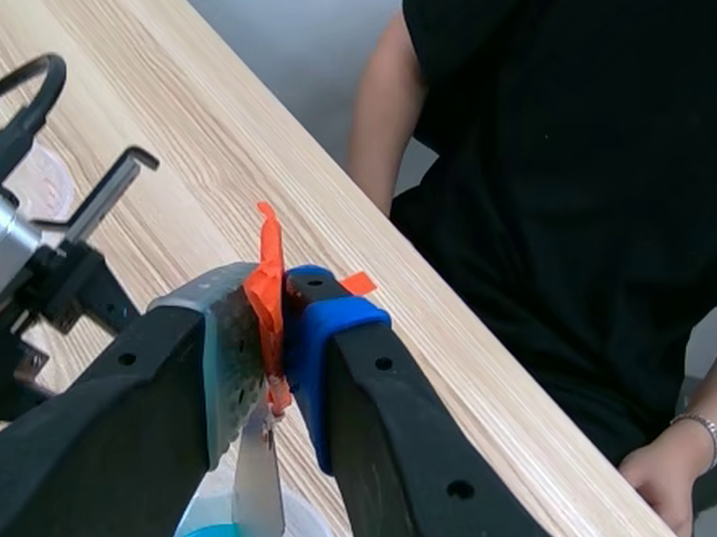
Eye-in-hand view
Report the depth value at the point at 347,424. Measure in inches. 3.7 inches
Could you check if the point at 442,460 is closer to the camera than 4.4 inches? Yes
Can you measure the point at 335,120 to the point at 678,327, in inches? 23.3 inches
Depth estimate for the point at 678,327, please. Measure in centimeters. 71.3 centimeters
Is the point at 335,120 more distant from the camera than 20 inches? Yes
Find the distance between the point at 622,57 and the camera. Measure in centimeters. 60.6 centimeters
